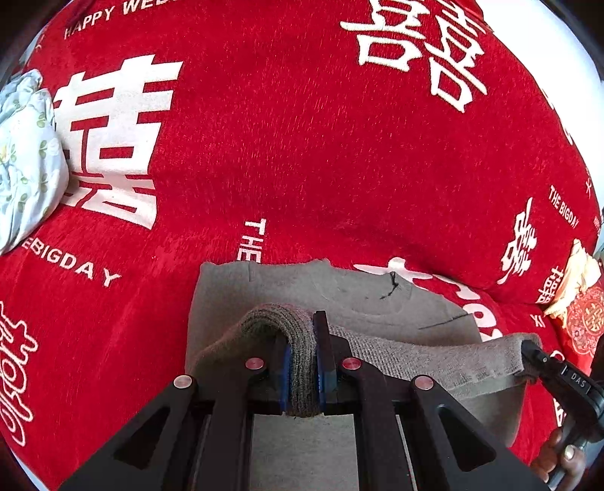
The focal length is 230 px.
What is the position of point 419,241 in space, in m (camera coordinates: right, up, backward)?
(0.184, 0.026, -0.338)

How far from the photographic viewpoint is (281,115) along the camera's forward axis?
258 mm

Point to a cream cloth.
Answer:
[574, 279]

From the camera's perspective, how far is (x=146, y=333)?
204 millimetres

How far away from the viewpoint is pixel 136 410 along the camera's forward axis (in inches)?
5.50

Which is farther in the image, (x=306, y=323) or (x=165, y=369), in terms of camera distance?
(x=165, y=369)

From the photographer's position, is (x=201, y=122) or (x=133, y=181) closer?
(x=201, y=122)

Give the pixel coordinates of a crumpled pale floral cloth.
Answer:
(26, 158)

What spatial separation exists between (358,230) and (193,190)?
0.26 meters

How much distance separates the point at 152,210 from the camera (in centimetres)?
33.8

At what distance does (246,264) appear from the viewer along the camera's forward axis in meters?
0.29

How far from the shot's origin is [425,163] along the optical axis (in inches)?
11.03

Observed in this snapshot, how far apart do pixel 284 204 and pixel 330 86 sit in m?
0.18

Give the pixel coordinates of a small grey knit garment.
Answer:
(355, 298)

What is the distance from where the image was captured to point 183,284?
26.3cm

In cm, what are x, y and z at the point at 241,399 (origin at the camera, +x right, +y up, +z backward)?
(-1.9, -4.4, -6.0)

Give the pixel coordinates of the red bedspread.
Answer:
(302, 150)

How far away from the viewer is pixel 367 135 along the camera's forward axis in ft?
0.87

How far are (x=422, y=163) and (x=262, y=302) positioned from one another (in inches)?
11.12

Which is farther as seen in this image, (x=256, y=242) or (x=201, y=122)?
(x=256, y=242)

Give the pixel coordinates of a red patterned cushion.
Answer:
(585, 325)

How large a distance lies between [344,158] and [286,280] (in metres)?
0.17
